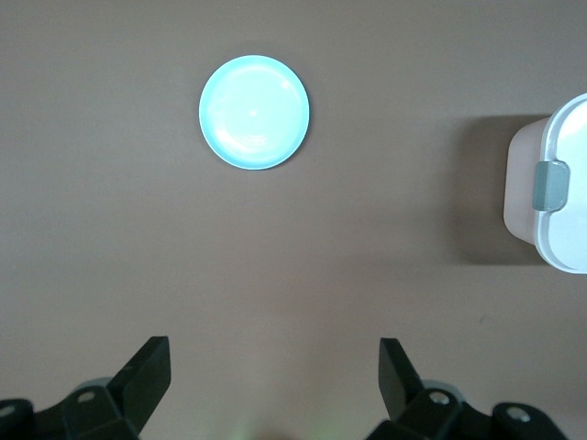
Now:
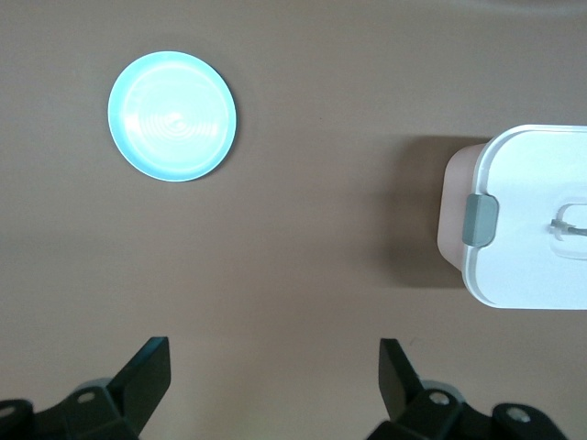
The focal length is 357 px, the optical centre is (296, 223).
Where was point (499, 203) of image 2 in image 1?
[570, 169]
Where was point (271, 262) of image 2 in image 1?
[342, 242]
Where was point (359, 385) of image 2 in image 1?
[429, 363]
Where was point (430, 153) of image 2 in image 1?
[493, 133]
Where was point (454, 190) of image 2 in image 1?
[520, 164]
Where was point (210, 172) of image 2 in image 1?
[285, 161]
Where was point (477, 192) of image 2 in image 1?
[546, 158]
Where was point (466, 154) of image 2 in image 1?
[530, 129]
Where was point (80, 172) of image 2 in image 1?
[174, 166]
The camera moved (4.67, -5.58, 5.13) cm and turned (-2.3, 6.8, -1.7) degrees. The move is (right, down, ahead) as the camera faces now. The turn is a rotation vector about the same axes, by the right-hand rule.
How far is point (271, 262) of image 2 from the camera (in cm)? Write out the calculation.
Same point in image 1: (342, 242)
Lens distortion: small
Without the rotation = (342, 242) rotated by (2.3, -6.8, 1.7) degrees = (299, 228)
Parallax in y = 228 - 262 = -34 px
Pixels from centre = 228 - 223 = 5 px
Depth = (focal length · move down - pixels from centre · move ahead) / parallax = (357 · (-5.58) - 5 · 5.13) / (-34) = (-1992.06 - 25.65) / (-34) = -2017.71 / (-34) = 59.3 cm
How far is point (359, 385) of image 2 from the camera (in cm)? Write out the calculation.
Same point in image 1: (429, 363)
Lens distortion: small
Without the rotation = (429, 363) rotated by (2.3, -6.8, 1.7) degrees = (377, 345)
Parallax in y = 345 - 385 = -40 px
Pixels from centre = 345 - 223 = 122 px
Depth = (focal length · move down - pixels from centre · move ahead) / parallax = (357 · (-5.58) - 122 · 5.13) / (-40) = (-1992.06 - 625.86) / (-40) = -2617.92 / (-40) = 65.4 cm
